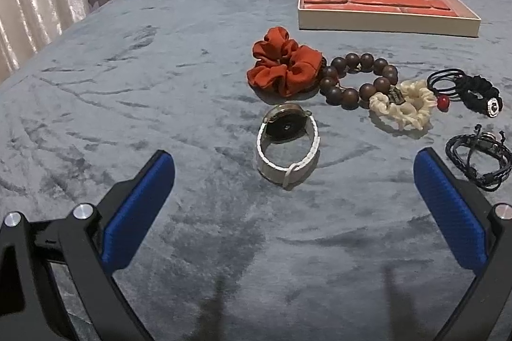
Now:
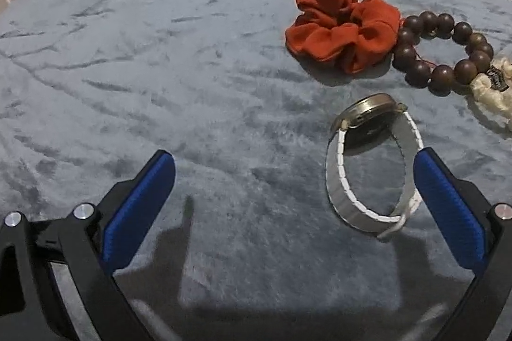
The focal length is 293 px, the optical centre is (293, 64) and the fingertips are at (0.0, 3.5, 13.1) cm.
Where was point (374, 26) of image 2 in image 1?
[299, 65]
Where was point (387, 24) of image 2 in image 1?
[308, 64]
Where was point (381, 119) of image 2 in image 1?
[294, 120]
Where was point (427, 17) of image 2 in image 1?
[350, 57]
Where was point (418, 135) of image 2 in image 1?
[316, 129]
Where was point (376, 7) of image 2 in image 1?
[303, 53]
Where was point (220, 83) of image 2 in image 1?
[204, 102]
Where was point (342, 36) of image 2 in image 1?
[275, 72]
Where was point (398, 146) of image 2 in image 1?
[309, 139]
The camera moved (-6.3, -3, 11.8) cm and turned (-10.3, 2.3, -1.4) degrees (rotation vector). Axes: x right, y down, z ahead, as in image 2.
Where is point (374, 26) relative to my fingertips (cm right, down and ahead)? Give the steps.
In image 1: (299, 65)
Lens distortion: small
Corrected for the turn = (299, 65) rotated by (10.3, -2.3, 1.4) degrees = (288, 12)
Shift in x = 288 - 374 = -86 px
Pixels from centre = 288 - 293 = -5 px
Depth = (focal length · move right - pixels from centre · move ahead) / shift = (293 · (-6.3) - (-5) · 11.8) / (-86) = (-1845.9 - (-59)) / (-86) = -1786.9 / (-86) = 20.8 cm
Right of the camera ≈ 6.0 cm
Down from the camera ≈ -2.8 cm
Offset = (right, down, depth) - fingertips = (6.0, -2.8, 20.8) - (0.0, 3.5, 13.1) = (6.0, -6.3, 7.7) cm
Between the fingers? no
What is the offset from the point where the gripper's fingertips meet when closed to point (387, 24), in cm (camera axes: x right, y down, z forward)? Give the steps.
In image 1: (308, 64)
Lens distortion: small
Corrected for the turn = (308, 64) rotated by (10.3, -2.3, 1.4) degrees = (297, 11)
Shift in x = 297 - 387 = -90 px
Pixels from centre = 297 - 293 = 4 px
Depth = (focal length · move right - pixels from centre · move ahead) / shift = (293 · (-6.3) - 4 · 11.8) / (-90) = (-1845.9 - 47.2) / (-90) = -1893.1 / (-90) = 21.0 cm
Right of the camera ≈ 7.1 cm
Down from the camera ≈ -3.0 cm
Offset = (right, down, depth) - fingertips = (7.1, -3.0, 21.0) - (0.0, 3.5, 13.1) = (7.1, -6.5, 7.9) cm
Between the fingers? no
